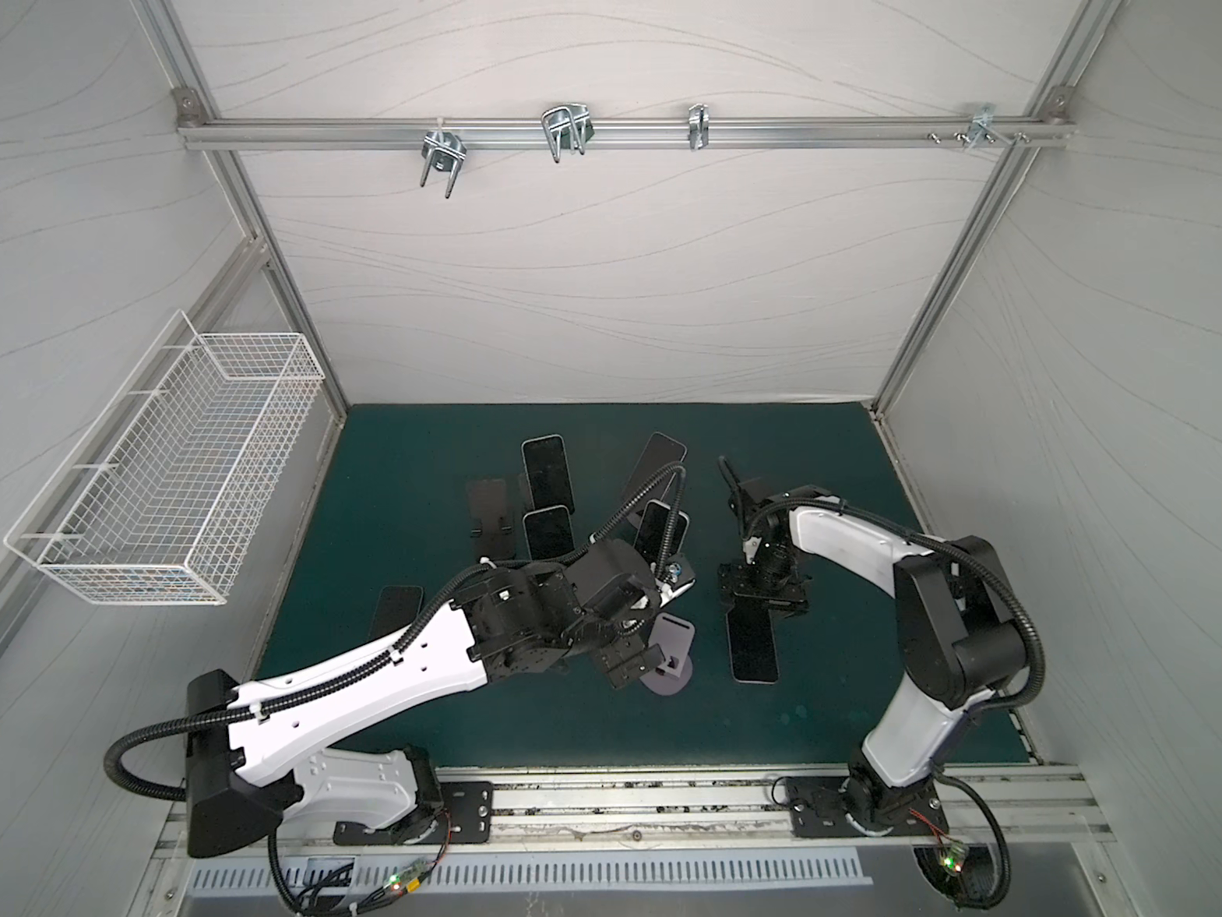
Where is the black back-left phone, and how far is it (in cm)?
(545, 458), 95.9 cm
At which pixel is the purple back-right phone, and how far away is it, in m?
(663, 457), 1.003 m
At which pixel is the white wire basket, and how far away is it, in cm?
(165, 499), 69.4 cm
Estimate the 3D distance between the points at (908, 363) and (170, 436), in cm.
127.2
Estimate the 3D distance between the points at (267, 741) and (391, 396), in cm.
94.5
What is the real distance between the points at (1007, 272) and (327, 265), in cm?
114.0
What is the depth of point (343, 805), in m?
0.55
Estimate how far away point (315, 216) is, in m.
0.94
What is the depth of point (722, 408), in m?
1.26
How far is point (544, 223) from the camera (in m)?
0.95
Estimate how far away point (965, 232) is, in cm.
96.5
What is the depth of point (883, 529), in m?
0.59
